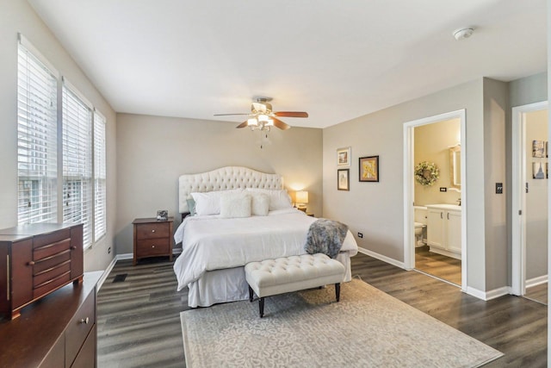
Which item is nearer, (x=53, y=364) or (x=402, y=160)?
(x=53, y=364)

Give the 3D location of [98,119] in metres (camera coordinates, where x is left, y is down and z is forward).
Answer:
(2.43, -0.89, 3.49)

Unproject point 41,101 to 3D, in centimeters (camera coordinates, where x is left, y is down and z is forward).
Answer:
(178, -63, 194)

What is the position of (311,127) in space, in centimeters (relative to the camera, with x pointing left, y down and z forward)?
(-83, -130, 591)

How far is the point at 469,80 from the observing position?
10.1 ft

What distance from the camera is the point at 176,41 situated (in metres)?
2.23

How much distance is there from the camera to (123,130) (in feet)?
15.0

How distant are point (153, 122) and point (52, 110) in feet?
8.95

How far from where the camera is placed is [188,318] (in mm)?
2574

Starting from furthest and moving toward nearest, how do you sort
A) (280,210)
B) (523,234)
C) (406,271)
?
(280,210) → (406,271) → (523,234)

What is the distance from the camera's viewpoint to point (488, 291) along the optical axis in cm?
299

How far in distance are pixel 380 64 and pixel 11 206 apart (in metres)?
3.23

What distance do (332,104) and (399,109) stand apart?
41.5 inches

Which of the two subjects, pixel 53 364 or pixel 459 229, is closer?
pixel 53 364

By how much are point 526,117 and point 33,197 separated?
541 cm

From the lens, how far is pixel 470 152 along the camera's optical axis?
122 inches

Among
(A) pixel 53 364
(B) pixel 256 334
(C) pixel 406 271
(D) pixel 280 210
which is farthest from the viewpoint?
(D) pixel 280 210

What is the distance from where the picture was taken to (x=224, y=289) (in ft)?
9.62

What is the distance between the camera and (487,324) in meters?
2.46

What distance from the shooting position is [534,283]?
3303mm

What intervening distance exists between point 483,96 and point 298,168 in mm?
3485

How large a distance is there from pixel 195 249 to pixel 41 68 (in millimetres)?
2027
